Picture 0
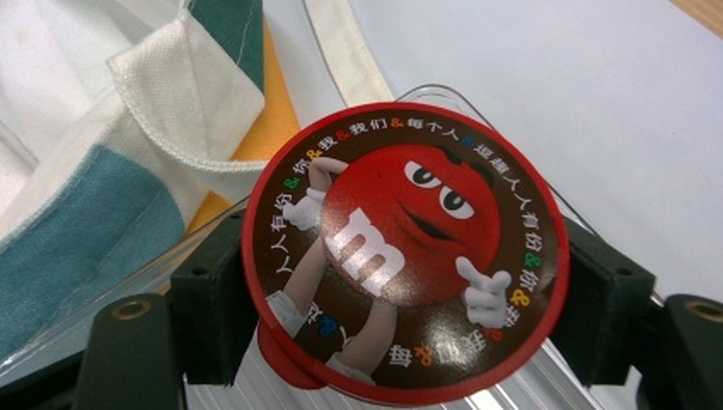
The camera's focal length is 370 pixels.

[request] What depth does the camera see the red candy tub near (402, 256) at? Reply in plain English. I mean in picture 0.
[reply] About 7.4 centimeters.
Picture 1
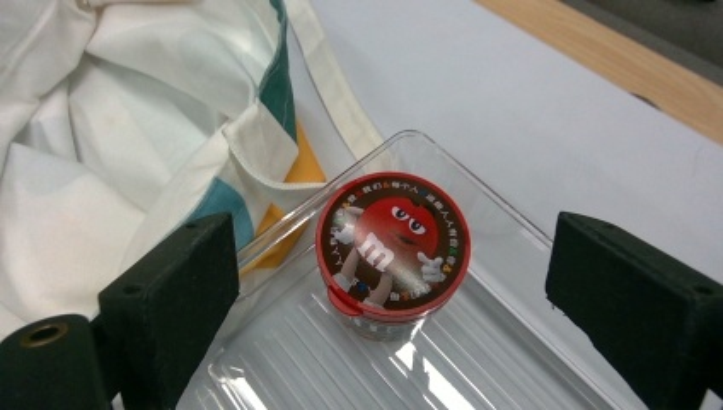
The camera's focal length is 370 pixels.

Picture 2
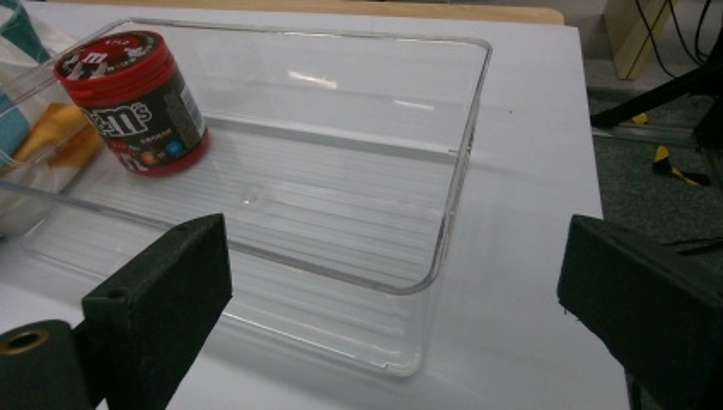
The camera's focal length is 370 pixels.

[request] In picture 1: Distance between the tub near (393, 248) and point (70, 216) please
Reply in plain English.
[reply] approx 18.4 centimeters
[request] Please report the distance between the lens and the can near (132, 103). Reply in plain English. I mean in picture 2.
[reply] Estimated at 21.6 centimeters.
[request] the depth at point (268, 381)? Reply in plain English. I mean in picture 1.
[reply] Maybe 19.6 centimeters.
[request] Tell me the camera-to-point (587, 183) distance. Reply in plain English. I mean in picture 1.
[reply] 25.7 centimeters, roughly.
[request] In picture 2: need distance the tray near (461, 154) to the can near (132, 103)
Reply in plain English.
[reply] Close to 20.5 centimeters.
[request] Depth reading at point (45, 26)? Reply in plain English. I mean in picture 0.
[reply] 20.7 centimeters.
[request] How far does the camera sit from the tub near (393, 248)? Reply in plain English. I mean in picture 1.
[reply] Approximately 14.8 centimeters.
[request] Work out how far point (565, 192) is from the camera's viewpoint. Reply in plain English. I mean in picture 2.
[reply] 22.2 centimeters from the camera.
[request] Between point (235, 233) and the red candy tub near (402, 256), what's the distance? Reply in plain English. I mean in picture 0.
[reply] Roughly 3.6 centimeters in a straight line.
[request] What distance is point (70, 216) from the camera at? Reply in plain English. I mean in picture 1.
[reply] 20.5 centimeters from the camera.
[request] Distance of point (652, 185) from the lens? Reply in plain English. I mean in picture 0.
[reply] 18.5 centimeters, roughly.
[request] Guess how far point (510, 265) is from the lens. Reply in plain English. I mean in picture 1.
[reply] Estimated at 22.8 centimeters.
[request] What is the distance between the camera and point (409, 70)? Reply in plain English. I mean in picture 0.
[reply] I'd estimate 20.4 centimeters.
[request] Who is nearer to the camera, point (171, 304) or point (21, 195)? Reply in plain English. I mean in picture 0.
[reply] The nearer one is point (171, 304).
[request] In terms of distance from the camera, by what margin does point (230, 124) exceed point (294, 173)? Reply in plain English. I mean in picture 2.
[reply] About 4.5 centimeters.
